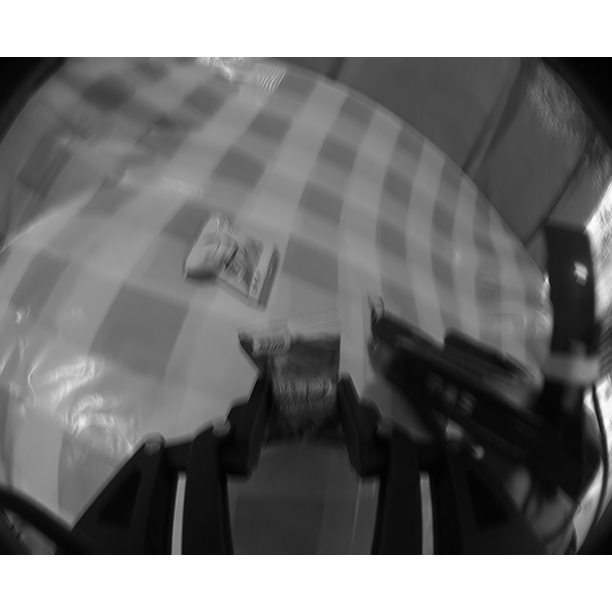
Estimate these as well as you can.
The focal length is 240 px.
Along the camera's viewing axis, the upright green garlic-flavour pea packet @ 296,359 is 11.0 cm out.
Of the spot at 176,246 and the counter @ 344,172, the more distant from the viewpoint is the counter @ 344,172.
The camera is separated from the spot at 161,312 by 13.5 cm.
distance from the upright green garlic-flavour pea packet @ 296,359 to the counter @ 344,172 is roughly 30.5 cm
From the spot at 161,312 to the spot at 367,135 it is 39.5 cm.
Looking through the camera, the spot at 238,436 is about 7.5 cm away.
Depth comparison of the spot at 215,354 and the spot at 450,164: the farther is the spot at 450,164.
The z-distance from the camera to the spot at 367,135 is 29.2 cm.
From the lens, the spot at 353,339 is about 19.4 cm away.
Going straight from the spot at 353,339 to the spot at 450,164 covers 43.8 cm.
